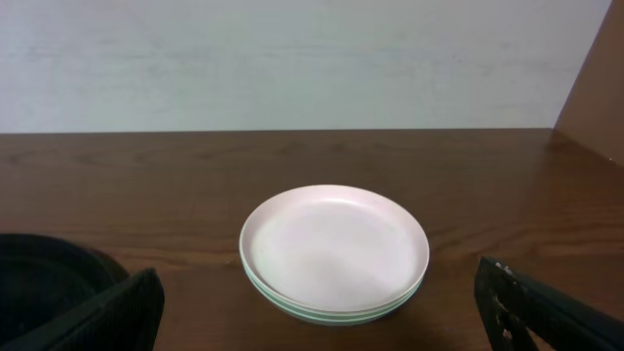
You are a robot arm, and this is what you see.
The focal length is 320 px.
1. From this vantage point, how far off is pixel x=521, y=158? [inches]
21.0 in
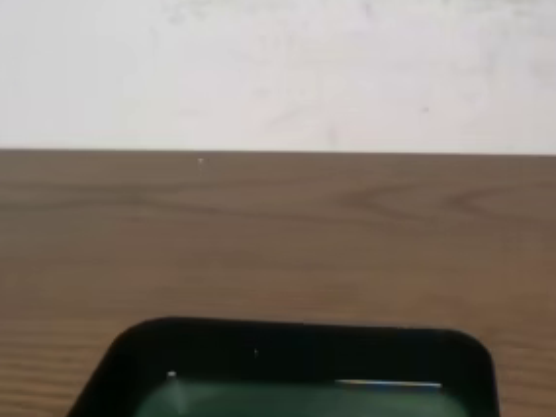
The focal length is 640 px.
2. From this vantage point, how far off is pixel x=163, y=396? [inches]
13.3 in
